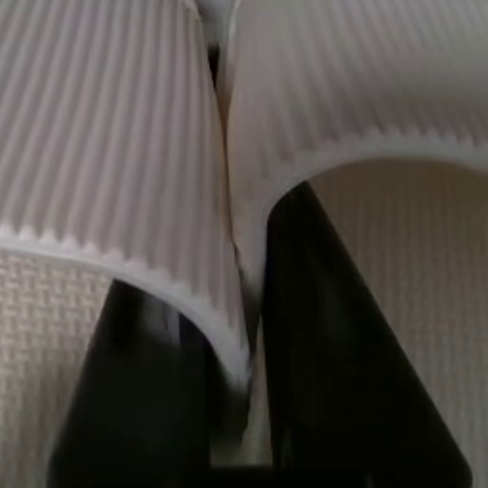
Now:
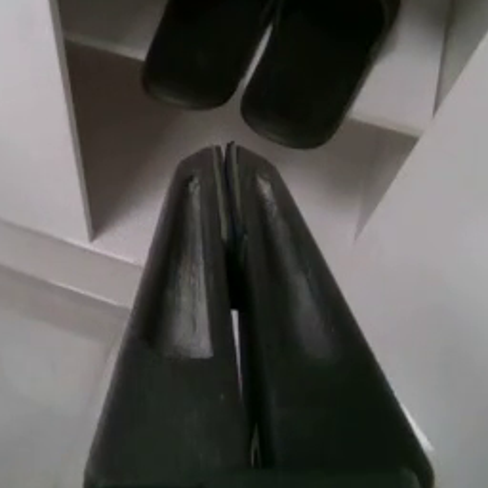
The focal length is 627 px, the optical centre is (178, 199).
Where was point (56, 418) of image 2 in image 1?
out of view
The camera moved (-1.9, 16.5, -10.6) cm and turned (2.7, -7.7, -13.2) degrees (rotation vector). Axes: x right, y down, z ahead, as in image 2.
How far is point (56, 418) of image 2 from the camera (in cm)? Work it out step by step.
Match in image 1: out of view, so can't triangulate
Depth by eye ≈ 75.6 cm
